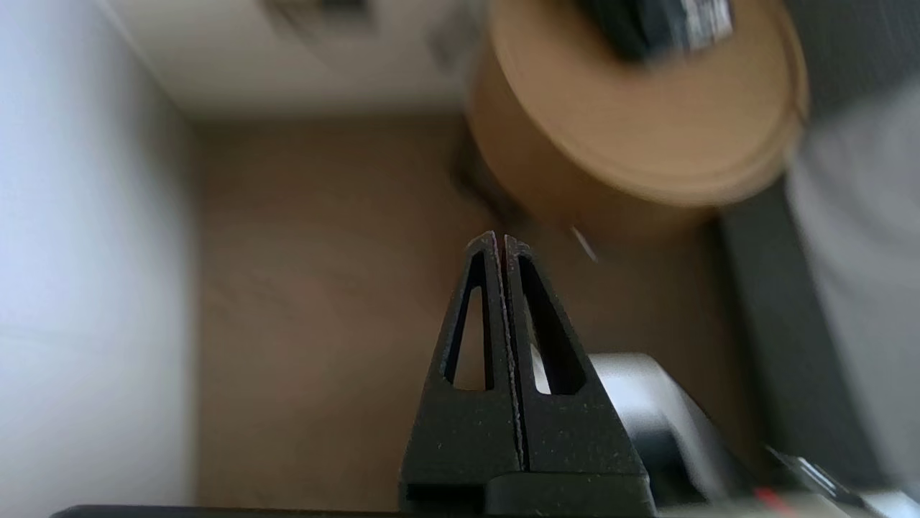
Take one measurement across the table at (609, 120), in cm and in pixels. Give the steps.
True size ~ 41.1 cm
Opposite edges: (468, 120), (799, 120)
Size in pixels = 799 - 468 = 331 px
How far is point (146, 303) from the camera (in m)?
0.787
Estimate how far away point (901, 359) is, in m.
0.691
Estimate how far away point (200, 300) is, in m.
1.034
